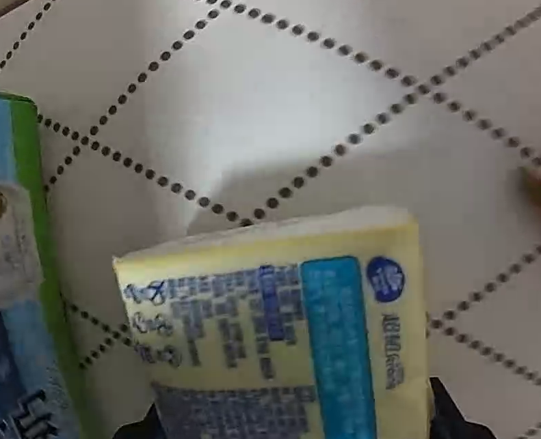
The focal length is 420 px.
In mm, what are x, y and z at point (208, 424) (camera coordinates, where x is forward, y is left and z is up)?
(83, 14, -44)

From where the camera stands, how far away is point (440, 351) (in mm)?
106

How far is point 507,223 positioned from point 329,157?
51 mm

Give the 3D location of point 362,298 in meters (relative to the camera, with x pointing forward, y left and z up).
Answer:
(0.073, -0.016, -0.014)

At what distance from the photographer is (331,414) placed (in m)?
0.076

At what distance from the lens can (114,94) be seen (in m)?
0.117

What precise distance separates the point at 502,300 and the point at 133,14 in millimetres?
136

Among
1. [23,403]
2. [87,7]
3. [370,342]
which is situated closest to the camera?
[370,342]

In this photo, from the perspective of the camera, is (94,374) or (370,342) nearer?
(370,342)

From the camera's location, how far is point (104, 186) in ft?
0.395

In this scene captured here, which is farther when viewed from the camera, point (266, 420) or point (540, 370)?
point (540, 370)

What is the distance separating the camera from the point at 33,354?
10.4cm

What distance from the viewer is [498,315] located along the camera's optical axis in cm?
10.1

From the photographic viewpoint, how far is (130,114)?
116 mm

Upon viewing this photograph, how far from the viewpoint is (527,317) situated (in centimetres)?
10.0

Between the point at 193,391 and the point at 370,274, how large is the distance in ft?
0.147

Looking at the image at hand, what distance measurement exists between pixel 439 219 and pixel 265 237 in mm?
51

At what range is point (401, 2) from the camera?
9.8 centimetres

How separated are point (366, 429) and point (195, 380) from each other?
0.122 ft

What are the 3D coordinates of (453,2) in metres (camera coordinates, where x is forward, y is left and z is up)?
(0.095, -0.047, 0.061)

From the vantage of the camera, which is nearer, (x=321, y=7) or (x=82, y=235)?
(x=321, y=7)

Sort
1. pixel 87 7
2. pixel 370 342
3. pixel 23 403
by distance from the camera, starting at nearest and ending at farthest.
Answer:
pixel 370 342 < pixel 23 403 < pixel 87 7

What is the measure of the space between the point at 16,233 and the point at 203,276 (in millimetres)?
66
